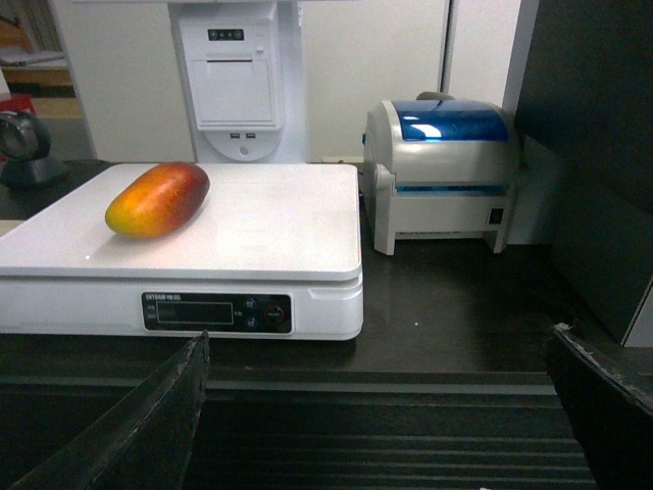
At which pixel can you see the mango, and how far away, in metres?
(158, 200), 0.372 metres

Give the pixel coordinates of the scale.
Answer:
(266, 225)

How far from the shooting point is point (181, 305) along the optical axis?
35.7 centimetres

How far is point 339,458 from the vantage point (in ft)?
1.368

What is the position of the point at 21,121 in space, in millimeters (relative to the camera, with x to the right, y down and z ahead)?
(-552, -233, 723)

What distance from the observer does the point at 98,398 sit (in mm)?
373

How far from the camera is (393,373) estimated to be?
1.215 ft

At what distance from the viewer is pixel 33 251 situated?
0.375 metres

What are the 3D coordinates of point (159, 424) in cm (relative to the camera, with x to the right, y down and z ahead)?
(-3.3, 3.2, 7.8)

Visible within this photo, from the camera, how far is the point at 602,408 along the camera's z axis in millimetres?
78

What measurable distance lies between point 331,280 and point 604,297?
0.937 ft

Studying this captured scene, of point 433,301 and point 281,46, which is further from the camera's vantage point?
point 281,46

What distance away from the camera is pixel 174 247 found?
380 millimetres

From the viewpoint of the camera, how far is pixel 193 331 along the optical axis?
14.39 inches

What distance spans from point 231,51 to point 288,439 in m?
0.486

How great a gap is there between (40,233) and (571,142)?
0.511 meters

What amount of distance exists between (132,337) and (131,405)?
360 millimetres

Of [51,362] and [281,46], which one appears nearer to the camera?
[51,362]

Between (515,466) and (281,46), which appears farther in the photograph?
(281,46)
